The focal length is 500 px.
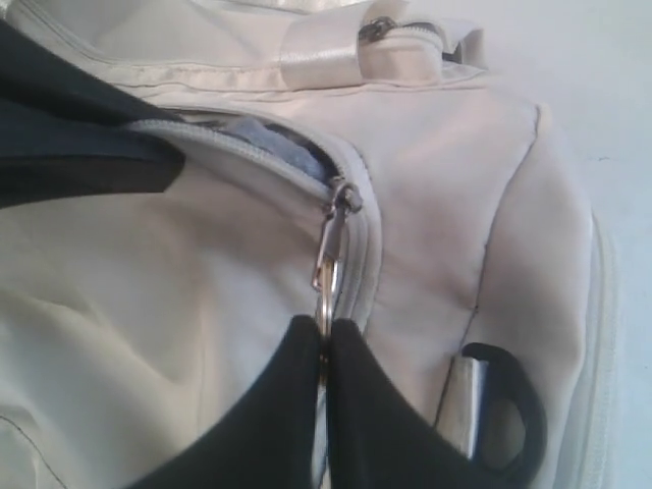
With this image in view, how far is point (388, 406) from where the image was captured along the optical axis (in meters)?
0.081

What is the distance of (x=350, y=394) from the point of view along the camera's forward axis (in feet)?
0.277

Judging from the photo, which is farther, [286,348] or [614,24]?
[614,24]

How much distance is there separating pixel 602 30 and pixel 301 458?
0.372 meters

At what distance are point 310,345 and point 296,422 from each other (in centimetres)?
2.6

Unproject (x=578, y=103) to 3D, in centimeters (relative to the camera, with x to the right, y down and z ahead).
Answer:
(16.6, -7.9, 33.1)

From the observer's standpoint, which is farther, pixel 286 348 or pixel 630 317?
pixel 630 317

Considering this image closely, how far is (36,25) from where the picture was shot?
0.321m

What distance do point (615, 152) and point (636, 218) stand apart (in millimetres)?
44

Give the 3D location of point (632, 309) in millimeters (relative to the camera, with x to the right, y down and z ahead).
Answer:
(178, 49, 294)

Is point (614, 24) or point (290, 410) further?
point (614, 24)

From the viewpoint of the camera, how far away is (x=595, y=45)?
1.115 ft

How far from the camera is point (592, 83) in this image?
1.094ft

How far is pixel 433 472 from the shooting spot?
63 millimetres

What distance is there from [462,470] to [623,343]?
0.846 feet

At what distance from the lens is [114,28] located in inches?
13.52

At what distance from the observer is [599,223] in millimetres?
304
